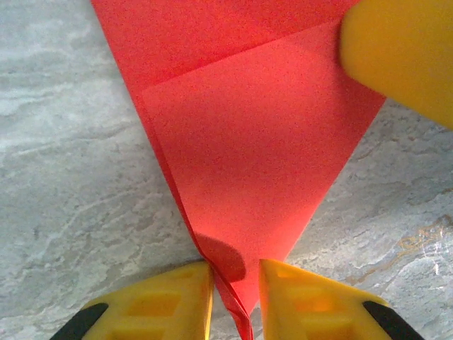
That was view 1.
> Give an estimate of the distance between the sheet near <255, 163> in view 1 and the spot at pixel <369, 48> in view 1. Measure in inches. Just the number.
1.6
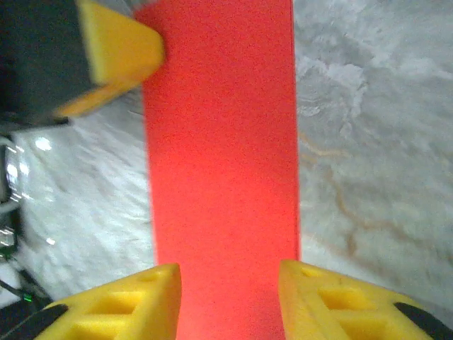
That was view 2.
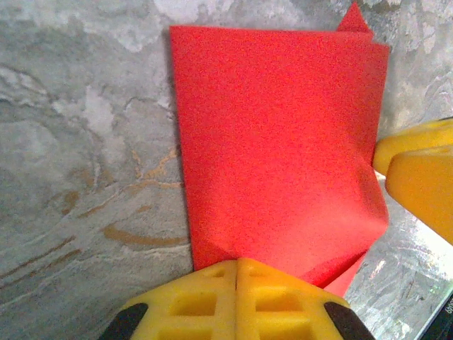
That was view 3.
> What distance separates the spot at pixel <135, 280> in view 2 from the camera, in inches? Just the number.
3.0
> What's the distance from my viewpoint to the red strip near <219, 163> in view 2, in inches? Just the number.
5.3
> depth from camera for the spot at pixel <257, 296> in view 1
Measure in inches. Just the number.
4.0
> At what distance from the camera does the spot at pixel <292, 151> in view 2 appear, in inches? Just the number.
4.2
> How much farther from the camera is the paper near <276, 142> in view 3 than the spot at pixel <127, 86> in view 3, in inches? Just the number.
1.1
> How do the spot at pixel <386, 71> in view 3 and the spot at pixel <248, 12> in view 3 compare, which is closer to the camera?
spot at pixel <248, 12> in view 3
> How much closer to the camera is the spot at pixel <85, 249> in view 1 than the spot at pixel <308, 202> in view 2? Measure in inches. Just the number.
1.2
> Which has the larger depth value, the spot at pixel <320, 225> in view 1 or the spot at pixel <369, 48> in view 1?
spot at pixel <320, 225> in view 1
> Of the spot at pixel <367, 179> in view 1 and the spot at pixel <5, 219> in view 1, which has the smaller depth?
spot at pixel <5, 219> in view 1
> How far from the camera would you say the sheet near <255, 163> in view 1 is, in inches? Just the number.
3.2
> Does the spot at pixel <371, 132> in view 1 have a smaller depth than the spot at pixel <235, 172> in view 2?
Yep
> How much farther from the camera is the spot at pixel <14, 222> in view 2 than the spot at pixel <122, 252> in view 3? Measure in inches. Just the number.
13.4
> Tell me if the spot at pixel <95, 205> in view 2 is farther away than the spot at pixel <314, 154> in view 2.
Yep
